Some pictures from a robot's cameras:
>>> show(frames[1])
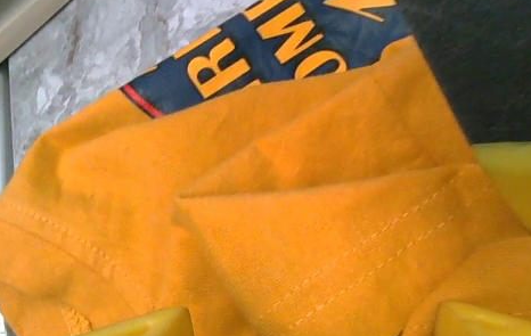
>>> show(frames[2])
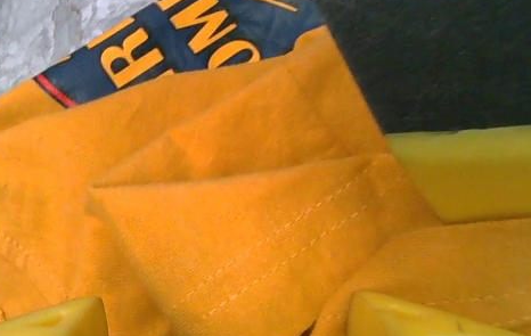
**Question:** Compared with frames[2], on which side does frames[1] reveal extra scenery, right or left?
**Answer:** Left

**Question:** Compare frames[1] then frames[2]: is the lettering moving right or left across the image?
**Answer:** Left

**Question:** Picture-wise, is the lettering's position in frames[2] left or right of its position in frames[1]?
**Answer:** Left

